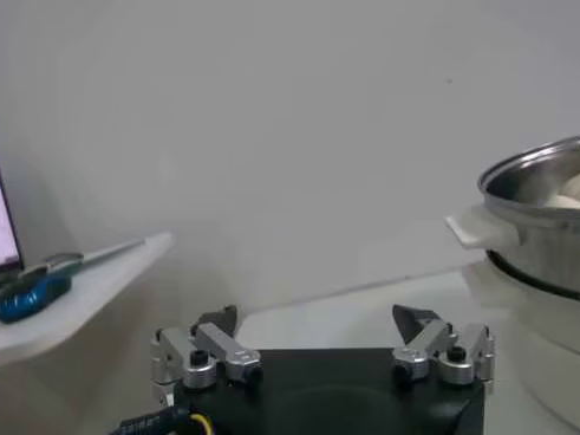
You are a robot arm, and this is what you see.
Input: Straight-line distance, pixel (304, 356) to pixel (558, 300)?
(A) 37.4 cm (B) 15.1 cm (C) 23.8 cm
Output: C
Input: Could you work out the distance between pixel (444, 285) and pixel (21, 411)?
(A) 147.5 cm (B) 98.7 cm
Output: B
Input: Which one's nearer, pixel (558, 300) or pixel (21, 411)?
(A) pixel (558, 300) (B) pixel (21, 411)
Output: A
Input: Pick the farther one: pixel (188, 246) or pixel (304, 356).
(A) pixel (188, 246) (B) pixel (304, 356)
Output: A
Input: Please report the distance between the lens and pixel (444, 285).
(A) 65.4 cm (B) 40.4 cm
Output: A
Input: Depth-wise, pixel (144, 370) or pixel (364, 331): which comes first?
(A) pixel (364, 331) (B) pixel (144, 370)
Output: A
